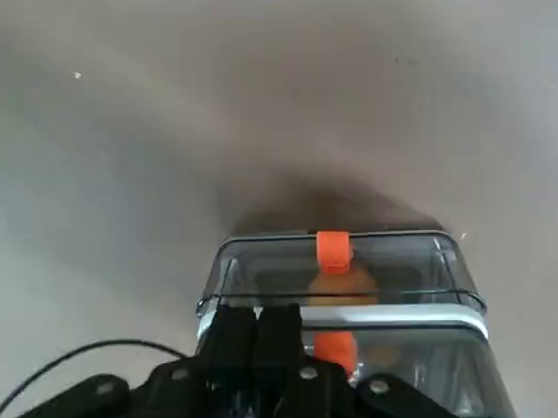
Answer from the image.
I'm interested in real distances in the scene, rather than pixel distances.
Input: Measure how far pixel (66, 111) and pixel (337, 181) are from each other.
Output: around 13.3cm
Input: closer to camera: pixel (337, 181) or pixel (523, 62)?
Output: pixel (523, 62)
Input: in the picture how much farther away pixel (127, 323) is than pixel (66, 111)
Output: around 9.9cm
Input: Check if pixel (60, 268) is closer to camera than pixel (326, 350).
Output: no
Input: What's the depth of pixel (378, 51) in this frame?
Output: around 16.4cm
